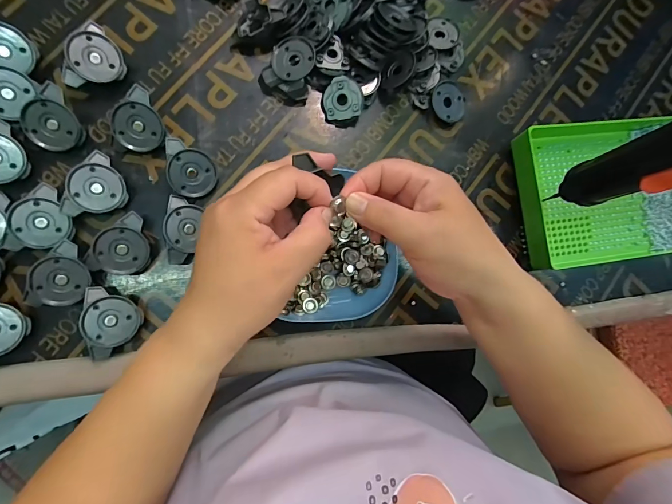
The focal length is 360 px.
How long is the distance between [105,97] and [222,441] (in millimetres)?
333

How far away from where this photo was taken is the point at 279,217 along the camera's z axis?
264 mm

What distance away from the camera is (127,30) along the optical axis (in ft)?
1.12

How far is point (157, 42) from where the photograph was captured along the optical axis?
348 millimetres

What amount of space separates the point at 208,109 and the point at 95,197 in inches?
5.16

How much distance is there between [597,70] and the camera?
423 mm

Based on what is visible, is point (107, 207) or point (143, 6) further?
point (143, 6)

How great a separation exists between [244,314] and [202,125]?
0.23 m

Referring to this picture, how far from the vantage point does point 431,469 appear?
217mm

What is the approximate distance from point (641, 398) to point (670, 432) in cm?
3.8

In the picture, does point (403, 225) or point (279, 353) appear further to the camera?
point (279, 353)

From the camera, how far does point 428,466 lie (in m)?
0.22

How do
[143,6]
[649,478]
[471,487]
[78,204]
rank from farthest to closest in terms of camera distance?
[143,6] > [78,204] > [649,478] > [471,487]

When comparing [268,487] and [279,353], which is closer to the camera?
[268,487]

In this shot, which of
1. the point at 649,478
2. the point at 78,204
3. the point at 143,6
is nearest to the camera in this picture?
the point at 649,478

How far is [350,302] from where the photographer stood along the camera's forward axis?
35.0 centimetres

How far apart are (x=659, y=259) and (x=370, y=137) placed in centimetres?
36.4

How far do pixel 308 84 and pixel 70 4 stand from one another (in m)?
0.23

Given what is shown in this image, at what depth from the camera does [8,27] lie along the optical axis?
12.09 inches

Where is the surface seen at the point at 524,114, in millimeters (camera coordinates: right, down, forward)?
(214, -155, 404)

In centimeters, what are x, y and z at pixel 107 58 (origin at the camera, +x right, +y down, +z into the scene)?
(-20.7, -17.6, 32.3)

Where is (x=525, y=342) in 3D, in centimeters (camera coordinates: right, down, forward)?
(13.4, 6.4, 25.2)

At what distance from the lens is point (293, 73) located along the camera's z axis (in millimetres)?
343
